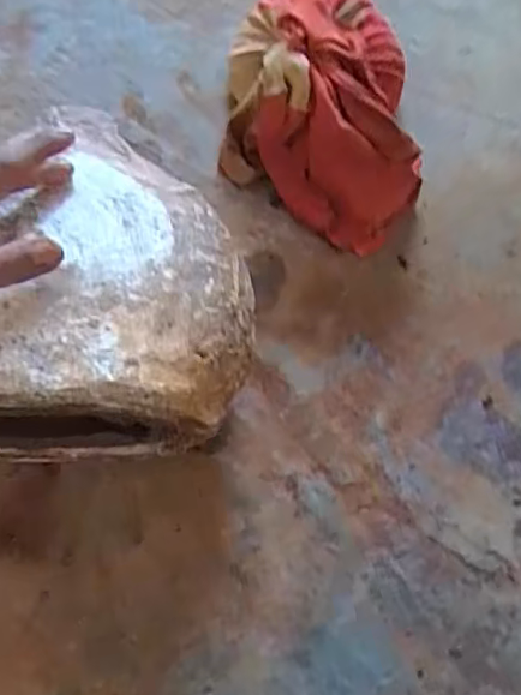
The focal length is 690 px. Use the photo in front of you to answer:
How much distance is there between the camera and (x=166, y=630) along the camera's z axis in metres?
0.474

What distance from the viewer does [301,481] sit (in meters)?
0.516

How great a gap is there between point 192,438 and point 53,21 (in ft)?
1.540

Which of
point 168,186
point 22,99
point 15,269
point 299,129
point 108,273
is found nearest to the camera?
point 15,269

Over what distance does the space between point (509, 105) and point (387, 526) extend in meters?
0.417

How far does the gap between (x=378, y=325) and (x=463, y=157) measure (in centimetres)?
18.9

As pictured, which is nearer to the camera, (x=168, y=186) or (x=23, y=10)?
(x=168, y=186)

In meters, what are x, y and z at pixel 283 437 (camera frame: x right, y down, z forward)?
(0.018, 0.068, 0.529)

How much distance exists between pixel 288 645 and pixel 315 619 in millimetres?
24

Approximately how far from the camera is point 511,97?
656mm

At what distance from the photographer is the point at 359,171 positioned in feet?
1.862

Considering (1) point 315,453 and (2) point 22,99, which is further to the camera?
(2) point 22,99

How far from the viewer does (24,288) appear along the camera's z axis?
42.8 cm

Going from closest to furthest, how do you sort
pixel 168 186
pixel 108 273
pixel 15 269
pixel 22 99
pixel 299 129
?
pixel 15 269, pixel 108 273, pixel 168 186, pixel 299 129, pixel 22 99

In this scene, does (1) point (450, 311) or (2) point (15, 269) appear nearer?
(2) point (15, 269)

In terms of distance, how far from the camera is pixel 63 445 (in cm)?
48.7

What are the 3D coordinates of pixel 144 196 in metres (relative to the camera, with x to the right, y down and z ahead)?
(-0.082, -0.107, 0.483)

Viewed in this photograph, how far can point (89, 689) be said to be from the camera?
1.510 feet

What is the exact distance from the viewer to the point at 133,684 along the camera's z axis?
461 millimetres

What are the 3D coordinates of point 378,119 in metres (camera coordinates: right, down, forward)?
(0.097, -0.187, 0.557)

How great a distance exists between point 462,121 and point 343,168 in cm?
15.3

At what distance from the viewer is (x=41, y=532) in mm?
493

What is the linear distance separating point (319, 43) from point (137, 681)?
0.491 meters
